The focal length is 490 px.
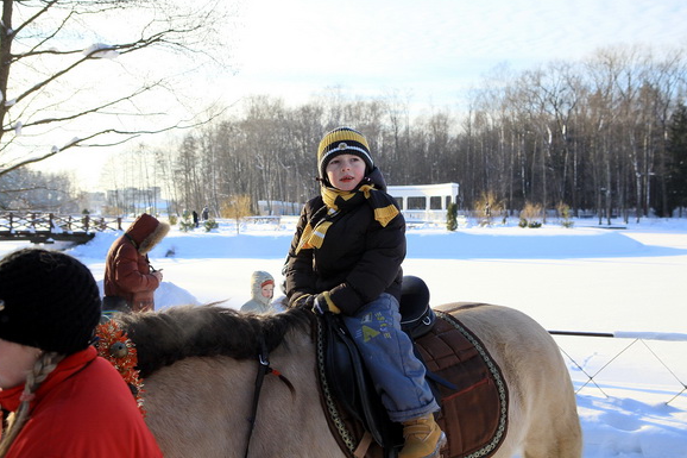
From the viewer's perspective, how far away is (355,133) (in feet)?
8.87

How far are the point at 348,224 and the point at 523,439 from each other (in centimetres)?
187

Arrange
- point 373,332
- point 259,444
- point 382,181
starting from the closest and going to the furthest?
point 259,444, point 373,332, point 382,181

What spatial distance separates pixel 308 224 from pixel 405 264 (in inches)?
602

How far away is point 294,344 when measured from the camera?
214cm

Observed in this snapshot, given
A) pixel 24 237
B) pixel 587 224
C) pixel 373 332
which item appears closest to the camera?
pixel 373 332

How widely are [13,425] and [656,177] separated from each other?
5392 centimetres

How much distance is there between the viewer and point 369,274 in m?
2.31

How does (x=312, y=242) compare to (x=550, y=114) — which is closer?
(x=312, y=242)

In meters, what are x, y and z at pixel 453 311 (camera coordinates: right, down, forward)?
(0.74, 0.55, 3.29)

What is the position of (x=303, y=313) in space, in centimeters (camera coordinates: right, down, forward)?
(-18, 39, 226)

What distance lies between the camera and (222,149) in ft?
192

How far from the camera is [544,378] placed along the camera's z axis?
310 cm

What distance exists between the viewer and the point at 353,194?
2.53m

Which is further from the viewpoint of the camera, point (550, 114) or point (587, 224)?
point (550, 114)

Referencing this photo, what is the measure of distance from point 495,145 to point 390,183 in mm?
12382

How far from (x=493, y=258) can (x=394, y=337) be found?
18.0m

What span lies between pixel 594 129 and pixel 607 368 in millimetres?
45903

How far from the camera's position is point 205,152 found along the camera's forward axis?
5936cm

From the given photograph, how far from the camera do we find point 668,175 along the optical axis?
146 ft

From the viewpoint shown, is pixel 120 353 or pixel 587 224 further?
pixel 587 224

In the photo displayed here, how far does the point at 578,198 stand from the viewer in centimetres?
4890

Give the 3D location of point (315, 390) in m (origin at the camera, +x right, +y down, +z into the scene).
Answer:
(-0.12, 0.67, 2.04)
